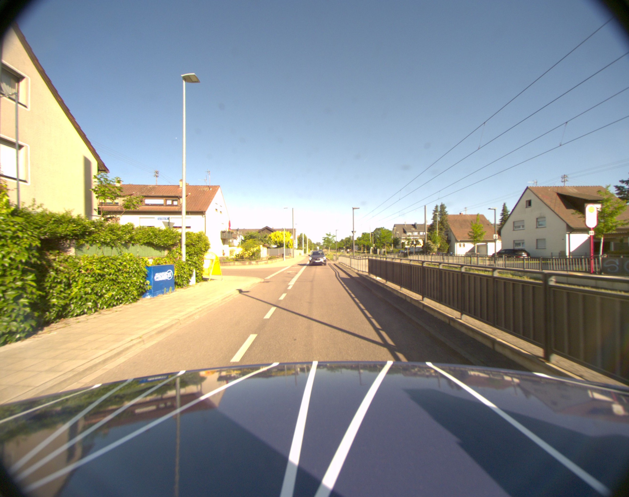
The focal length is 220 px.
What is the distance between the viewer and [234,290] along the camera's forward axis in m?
9.17

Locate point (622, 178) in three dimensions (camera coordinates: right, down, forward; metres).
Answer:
(70.34, -16.58, 50.61)

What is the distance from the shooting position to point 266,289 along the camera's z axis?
9837 millimetres

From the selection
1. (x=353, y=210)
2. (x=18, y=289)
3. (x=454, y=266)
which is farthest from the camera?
(x=454, y=266)

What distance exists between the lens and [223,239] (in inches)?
1326

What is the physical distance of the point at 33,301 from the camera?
151 inches

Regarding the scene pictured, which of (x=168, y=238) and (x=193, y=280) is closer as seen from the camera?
(x=168, y=238)

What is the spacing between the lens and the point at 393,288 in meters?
7.44

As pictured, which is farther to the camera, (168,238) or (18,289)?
(168,238)

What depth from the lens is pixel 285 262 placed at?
3049 cm

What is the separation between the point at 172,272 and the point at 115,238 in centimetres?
239

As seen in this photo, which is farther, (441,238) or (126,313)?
(441,238)

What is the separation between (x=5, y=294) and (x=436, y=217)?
176ft

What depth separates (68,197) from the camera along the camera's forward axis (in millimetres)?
9780

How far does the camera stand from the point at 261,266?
23841 mm

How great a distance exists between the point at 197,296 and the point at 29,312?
4.13 metres

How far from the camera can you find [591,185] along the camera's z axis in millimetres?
29295

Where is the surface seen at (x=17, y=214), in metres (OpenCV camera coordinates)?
(-5.22, -0.64, 3.87)

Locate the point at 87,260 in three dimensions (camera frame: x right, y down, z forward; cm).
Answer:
(-562, 23, 544)

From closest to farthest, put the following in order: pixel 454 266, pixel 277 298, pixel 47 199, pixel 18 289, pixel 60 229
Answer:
pixel 18 289 → pixel 60 229 → pixel 277 298 → pixel 47 199 → pixel 454 266

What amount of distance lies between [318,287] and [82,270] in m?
7.40

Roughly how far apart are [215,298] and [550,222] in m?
37.5

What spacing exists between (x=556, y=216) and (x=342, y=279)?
31117mm
